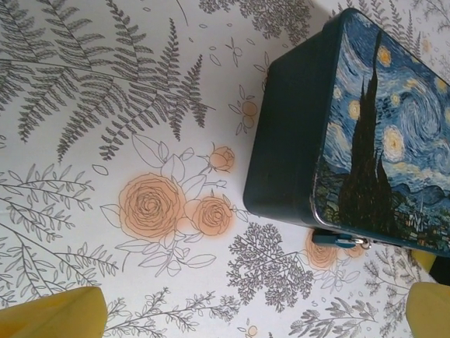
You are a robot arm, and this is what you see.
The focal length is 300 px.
| the tin @ (x=286, y=140) forward distance from tips along the approach axis | 11.1 cm. |
| finger-to-padlock @ (x=340, y=241) gap | 15.0 cm. |
| the tin @ (x=286, y=140) in-plane gripper correction | Right by 2.0 cm, then up by 1.6 cm. |
